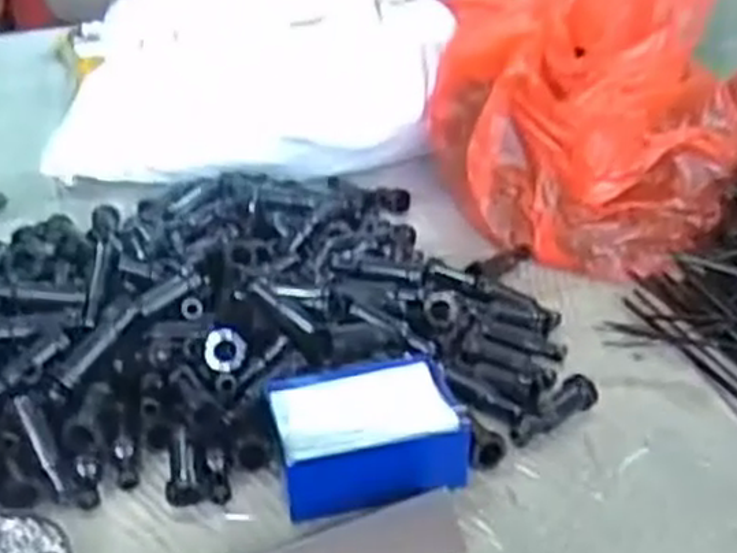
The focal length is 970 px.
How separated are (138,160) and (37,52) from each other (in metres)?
0.467

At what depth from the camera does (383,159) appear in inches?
36.95

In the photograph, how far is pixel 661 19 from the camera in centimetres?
85.4

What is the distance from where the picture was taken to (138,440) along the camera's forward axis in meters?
0.604

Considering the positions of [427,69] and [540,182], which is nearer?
[540,182]

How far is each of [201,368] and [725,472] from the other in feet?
1.079

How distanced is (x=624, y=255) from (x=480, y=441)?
0.876 feet

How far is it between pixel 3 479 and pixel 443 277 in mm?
359

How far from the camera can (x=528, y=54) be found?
2.814 feet

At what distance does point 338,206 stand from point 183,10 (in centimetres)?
25.3

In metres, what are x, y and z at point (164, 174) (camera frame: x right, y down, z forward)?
(-0.193, -0.096, 0.917)

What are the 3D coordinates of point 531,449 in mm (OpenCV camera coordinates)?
(103, 109, 610)

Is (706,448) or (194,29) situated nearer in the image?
(706,448)

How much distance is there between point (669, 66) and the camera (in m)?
0.844

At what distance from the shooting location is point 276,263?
71.6 cm

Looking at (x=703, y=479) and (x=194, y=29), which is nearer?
(x=703, y=479)

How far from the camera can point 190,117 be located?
3.070ft

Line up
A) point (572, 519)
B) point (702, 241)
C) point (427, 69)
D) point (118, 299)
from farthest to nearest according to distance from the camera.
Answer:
point (427, 69) → point (702, 241) → point (118, 299) → point (572, 519)

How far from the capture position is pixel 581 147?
30.70 inches

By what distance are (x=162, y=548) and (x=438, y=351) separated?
0.757 feet

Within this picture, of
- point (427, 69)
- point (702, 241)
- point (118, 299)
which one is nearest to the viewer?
point (118, 299)

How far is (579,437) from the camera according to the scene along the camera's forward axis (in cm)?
61.8

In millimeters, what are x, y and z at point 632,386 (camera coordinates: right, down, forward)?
(183, 76, 670)
